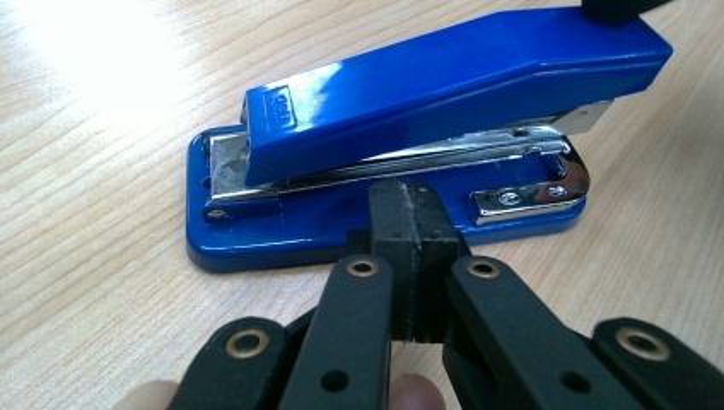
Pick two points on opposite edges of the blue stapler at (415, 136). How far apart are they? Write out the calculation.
Physical size ~ 13.1 cm
Opposite edges: (188, 165), (601, 114)
Size in the image = sqrt((601 - 188)**2 + (165 - 114)**2) = 416 px
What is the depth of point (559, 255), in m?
0.127
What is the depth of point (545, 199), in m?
0.119
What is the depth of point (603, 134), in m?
0.164
